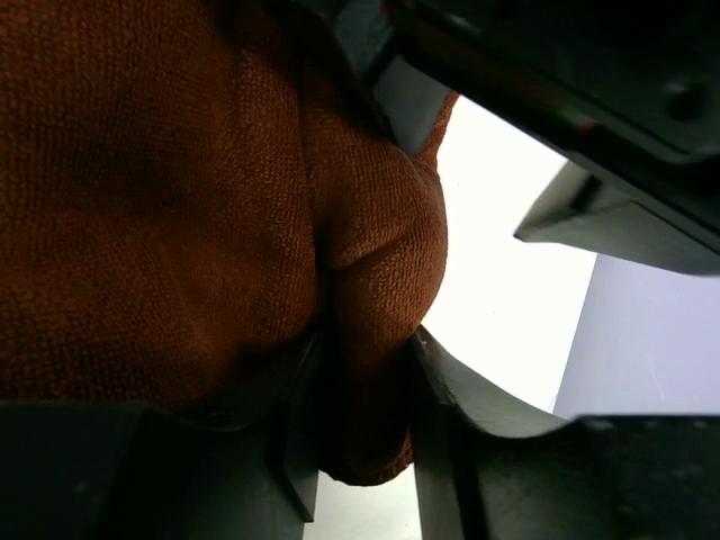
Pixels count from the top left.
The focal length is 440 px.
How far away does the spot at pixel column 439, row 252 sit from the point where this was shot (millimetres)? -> 121 millimetres
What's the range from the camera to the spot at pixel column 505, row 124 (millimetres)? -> 258 millimetres
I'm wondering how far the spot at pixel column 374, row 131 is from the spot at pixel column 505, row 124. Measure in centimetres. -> 18.1 centimetres
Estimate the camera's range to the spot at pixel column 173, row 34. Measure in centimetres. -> 8.0 centimetres
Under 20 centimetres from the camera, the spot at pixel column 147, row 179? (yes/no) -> yes
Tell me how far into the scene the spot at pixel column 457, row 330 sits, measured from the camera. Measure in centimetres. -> 26.3 centimetres
